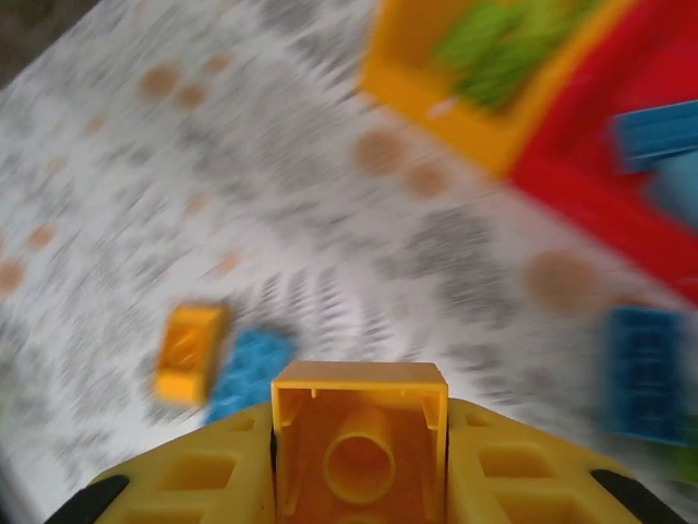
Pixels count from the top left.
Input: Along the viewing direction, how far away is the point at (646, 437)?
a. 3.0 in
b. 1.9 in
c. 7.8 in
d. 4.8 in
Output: c
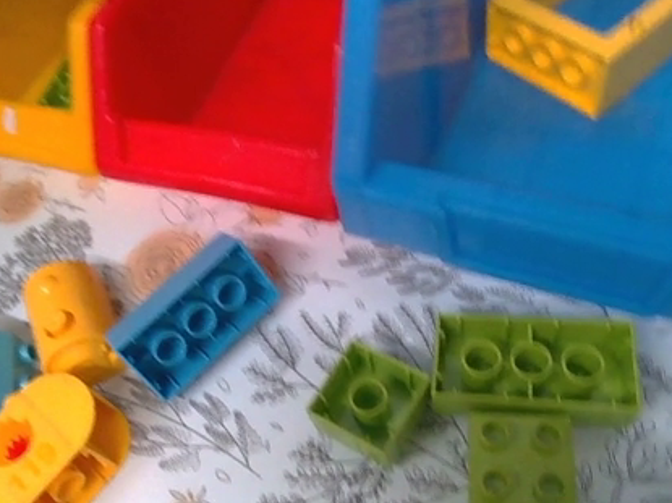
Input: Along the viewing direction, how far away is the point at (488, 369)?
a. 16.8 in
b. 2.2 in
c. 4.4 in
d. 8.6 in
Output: d
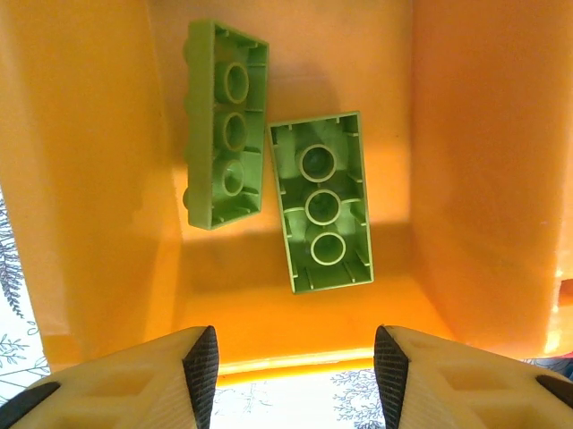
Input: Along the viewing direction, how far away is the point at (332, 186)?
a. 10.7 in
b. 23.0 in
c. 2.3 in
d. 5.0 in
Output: d
